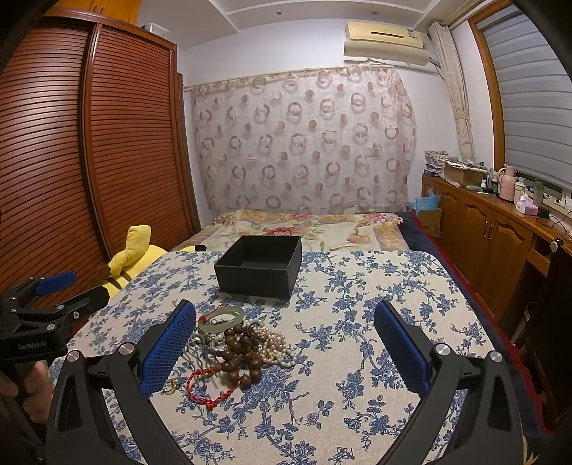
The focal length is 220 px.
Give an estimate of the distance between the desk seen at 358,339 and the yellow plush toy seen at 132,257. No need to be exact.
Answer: 74 centimeters.
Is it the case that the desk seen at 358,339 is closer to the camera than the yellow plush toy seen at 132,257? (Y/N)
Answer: Y.
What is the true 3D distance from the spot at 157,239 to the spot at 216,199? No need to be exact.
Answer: 134 centimeters.
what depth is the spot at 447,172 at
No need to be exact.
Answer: 144 centimeters.
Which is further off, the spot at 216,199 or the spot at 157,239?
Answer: The spot at 216,199.
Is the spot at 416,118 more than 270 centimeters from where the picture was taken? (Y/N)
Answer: N.
